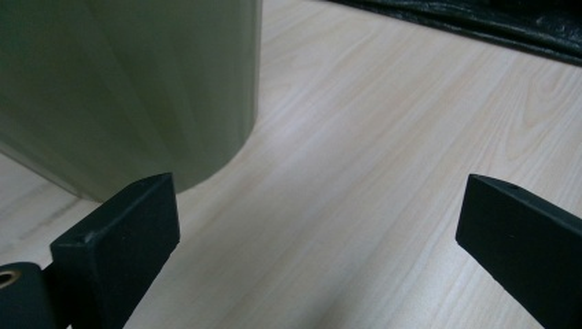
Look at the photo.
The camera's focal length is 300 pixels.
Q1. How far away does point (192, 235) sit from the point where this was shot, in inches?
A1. 7.1

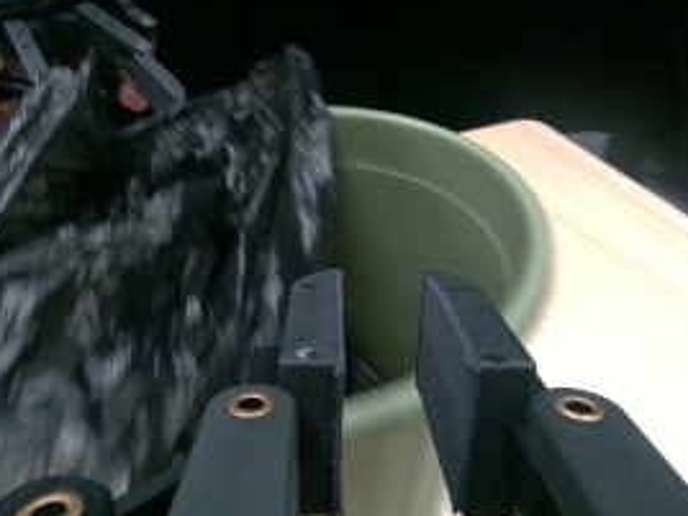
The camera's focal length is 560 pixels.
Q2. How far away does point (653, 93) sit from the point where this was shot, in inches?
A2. 61.4

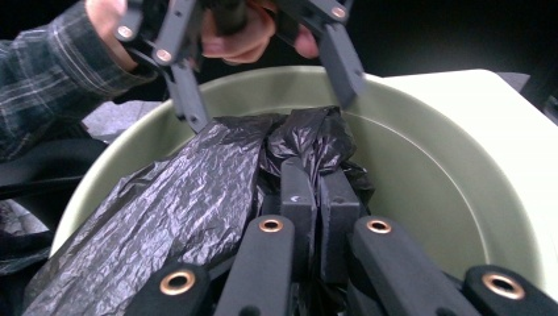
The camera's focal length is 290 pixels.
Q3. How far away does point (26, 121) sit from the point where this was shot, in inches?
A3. 11.8

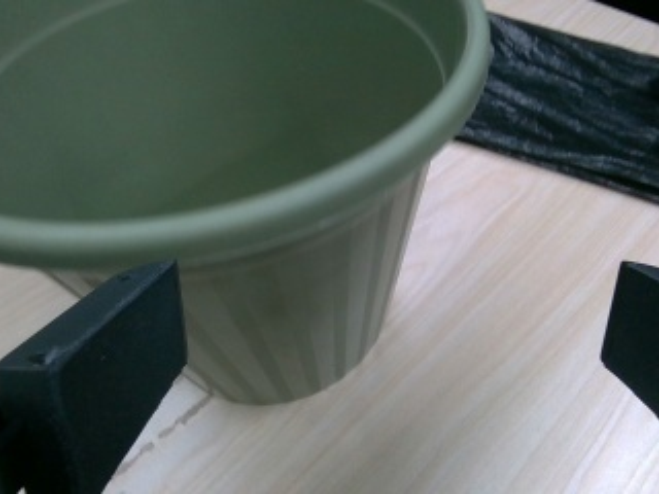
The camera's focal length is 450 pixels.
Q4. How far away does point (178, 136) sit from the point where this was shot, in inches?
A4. 12.0

